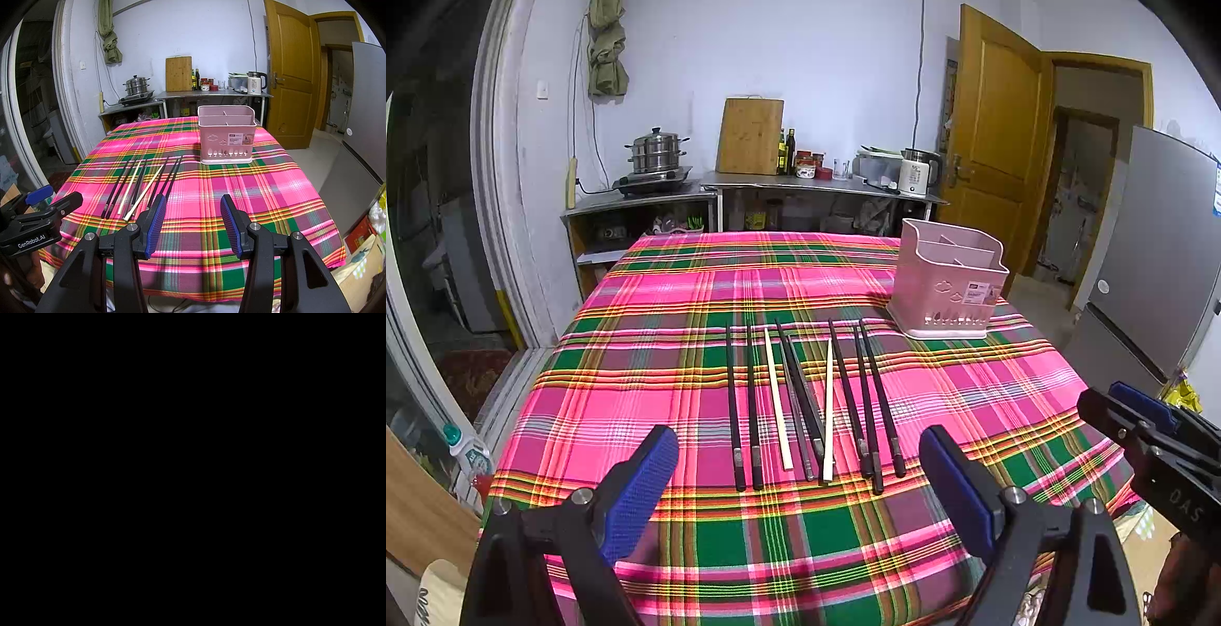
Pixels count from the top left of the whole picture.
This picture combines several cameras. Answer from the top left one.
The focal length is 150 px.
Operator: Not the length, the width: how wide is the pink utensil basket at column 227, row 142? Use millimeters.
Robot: 142 millimeters
